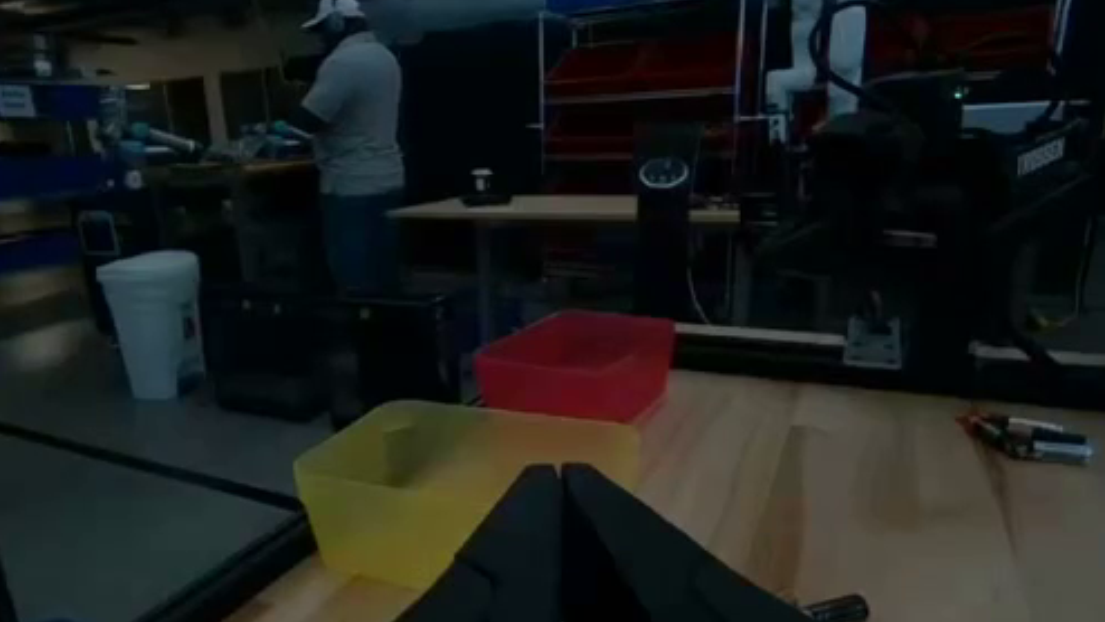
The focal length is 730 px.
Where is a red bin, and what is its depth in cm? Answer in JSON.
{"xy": [546, 377], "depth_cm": 61.4}
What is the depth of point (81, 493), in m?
2.35
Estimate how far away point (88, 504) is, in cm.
226.4
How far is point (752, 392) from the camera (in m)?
0.69
